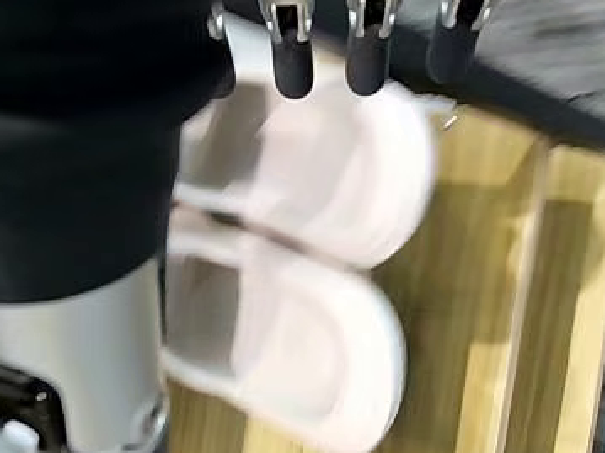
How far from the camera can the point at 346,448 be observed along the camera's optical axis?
0.746ft

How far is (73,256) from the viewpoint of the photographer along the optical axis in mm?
54

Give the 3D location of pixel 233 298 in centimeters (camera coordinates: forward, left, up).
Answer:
(28.4, 3.8, -3.9)

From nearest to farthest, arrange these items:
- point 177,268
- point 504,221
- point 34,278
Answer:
point 34,278 → point 177,268 → point 504,221

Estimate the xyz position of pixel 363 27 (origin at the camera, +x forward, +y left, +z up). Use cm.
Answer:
(14.9, -1.7, 5.7)

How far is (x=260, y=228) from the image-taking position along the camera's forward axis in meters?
0.278

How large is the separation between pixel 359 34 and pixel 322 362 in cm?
14.7

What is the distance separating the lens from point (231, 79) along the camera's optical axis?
0.208 ft

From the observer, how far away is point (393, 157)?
0.762 ft

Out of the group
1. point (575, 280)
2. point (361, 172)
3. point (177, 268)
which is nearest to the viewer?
point (361, 172)

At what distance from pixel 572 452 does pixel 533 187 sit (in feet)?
0.963

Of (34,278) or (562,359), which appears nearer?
(34,278)

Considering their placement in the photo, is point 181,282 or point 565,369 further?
point 565,369

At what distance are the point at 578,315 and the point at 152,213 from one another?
0.548 metres

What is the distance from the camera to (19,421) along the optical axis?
63 millimetres

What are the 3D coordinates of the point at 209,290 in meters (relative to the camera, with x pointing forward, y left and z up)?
(0.291, 0.052, -0.035)

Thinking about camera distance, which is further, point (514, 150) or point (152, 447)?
point (514, 150)

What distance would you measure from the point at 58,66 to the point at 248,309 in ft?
0.786

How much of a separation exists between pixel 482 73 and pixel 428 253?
0.530 ft

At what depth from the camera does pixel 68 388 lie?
6.2cm

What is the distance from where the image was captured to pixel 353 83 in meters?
0.171

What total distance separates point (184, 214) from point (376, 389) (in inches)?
5.71

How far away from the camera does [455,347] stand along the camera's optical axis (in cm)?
40.1
